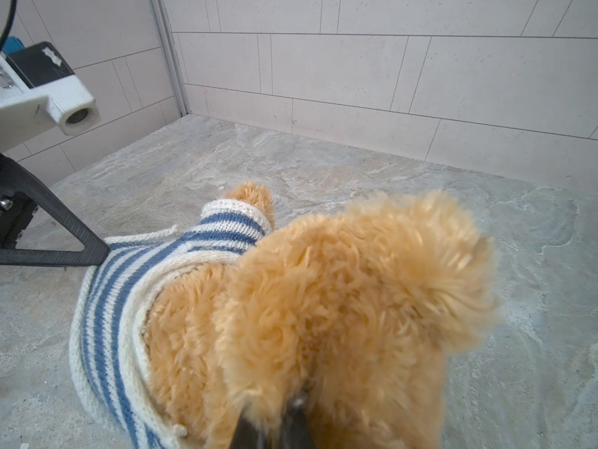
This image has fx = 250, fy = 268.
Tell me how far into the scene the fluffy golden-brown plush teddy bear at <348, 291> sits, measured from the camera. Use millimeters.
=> 83 millimeters
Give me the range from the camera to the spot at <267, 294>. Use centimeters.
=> 8.0 centimeters
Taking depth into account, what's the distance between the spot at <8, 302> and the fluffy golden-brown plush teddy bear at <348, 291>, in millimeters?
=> 478 millimeters
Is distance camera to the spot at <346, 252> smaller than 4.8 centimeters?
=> no
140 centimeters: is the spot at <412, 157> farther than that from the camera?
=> no
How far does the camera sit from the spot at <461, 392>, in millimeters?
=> 258 millimeters
